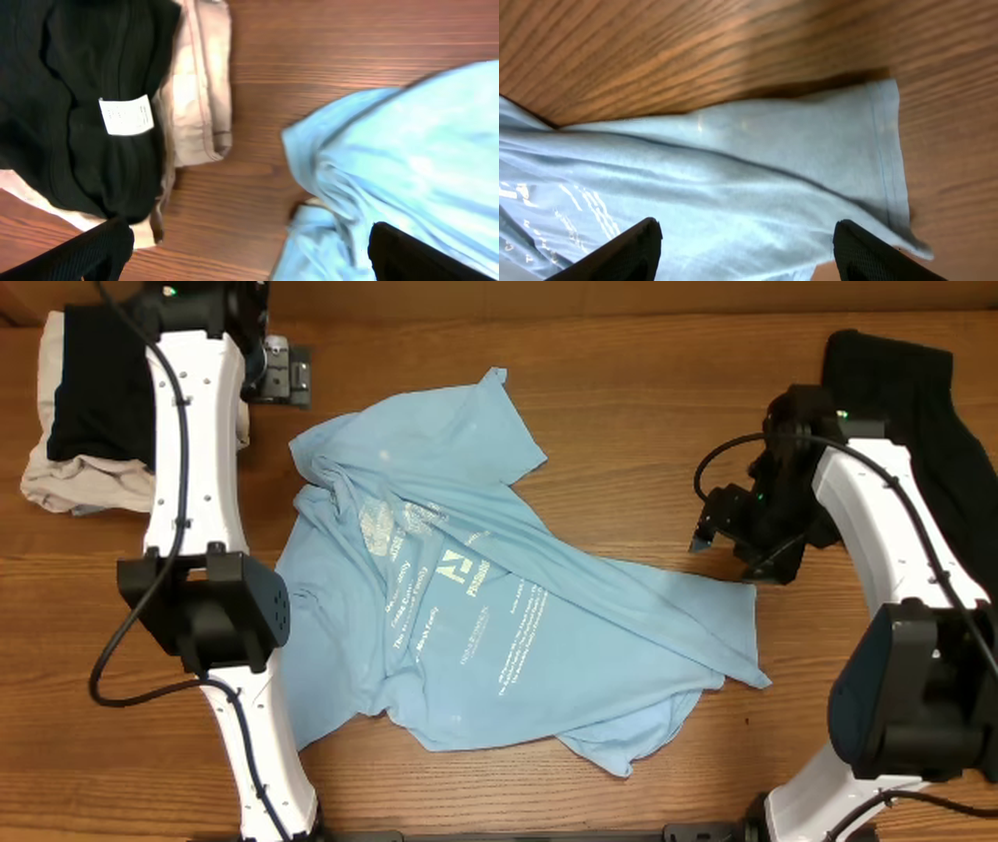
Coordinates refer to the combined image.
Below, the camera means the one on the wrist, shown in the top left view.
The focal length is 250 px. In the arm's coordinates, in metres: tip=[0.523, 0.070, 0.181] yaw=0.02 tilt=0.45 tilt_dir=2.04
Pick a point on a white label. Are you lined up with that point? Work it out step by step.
White label: pixel (124, 115)
Spot straight below the gripper: (283, 164)
Offset right in the picture: about -0.099 m
Offset up in the picture: about 0.046 m
Picture right, in the arm's axes = (cos(yaw), sin(yaw)) = (cos(0.02), sin(0.02)) = (1.000, 0.020)
Picture up, in the arm's axes = (-sin(yaw), cos(yaw)) = (-0.020, 1.000)
Move = offset right * picture right + offset up * picture up = -0.099 * (1.000, 0.020) + 0.046 * (-0.020, 1.000) = (-0.100, 0.044) m
Target = tip + move = (0.523, 0.070) + (-0.100, 0.044) = (0.423, 0.114) m
Distance to move = sqrt((-0.100)^2 + 0.044^2) = 0.109 m
Lined up (within 0.02 m)? 0.109 >= 0.02, so no
